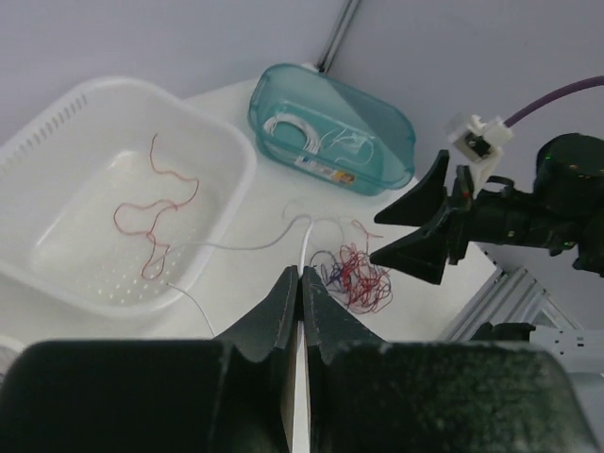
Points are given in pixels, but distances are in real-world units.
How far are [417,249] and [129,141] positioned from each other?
1.732ft

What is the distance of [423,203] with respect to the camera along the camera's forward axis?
458mm

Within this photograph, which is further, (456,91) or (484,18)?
(456,91)

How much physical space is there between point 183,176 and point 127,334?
293mm

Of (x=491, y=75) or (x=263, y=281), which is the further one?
(x=491, y=75)

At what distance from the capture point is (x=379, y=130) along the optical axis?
91.1cm

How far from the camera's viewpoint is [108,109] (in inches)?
22.71

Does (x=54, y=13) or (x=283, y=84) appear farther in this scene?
(x=283, y=84)

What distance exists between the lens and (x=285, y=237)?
704 millimetres

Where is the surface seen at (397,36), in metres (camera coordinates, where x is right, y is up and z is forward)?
(0.216, 0.453, 0.849)

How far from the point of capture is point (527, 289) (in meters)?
0.85

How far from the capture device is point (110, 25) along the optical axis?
0.55 metres

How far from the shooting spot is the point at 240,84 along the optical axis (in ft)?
2.81

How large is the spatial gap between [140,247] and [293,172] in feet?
1.13

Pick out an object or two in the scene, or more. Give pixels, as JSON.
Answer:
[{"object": "thin white cable", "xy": [305, 243]}]

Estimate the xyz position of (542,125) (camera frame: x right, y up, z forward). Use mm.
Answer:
(465, 208, 716)

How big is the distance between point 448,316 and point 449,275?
0.10 m

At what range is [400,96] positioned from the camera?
915 millimetres
